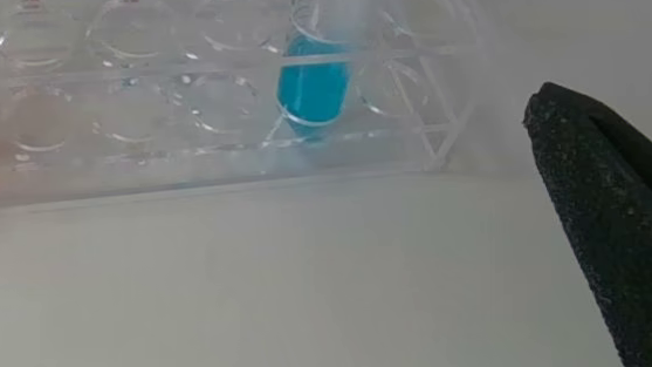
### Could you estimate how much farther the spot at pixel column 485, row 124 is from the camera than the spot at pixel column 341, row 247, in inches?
2.4 in

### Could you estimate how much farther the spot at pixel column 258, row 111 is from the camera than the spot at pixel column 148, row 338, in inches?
2.6 in

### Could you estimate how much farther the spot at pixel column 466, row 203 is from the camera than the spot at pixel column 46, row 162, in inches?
2.1 in

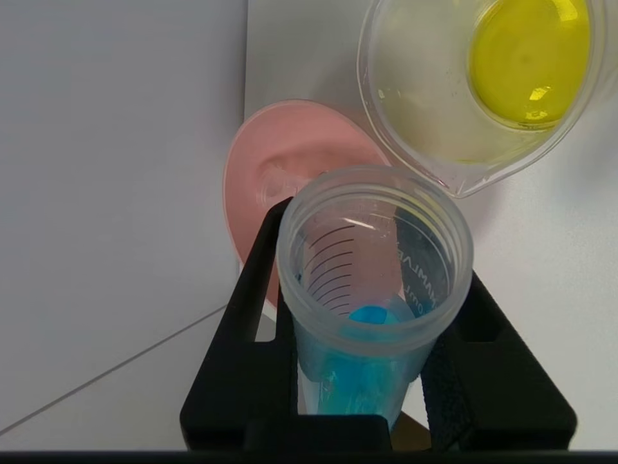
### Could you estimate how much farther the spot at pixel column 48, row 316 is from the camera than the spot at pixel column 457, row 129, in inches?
1.7 in

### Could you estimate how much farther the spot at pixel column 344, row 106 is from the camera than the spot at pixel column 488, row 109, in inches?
2.6 in

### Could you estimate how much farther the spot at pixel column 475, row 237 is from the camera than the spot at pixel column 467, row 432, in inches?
8.2 in

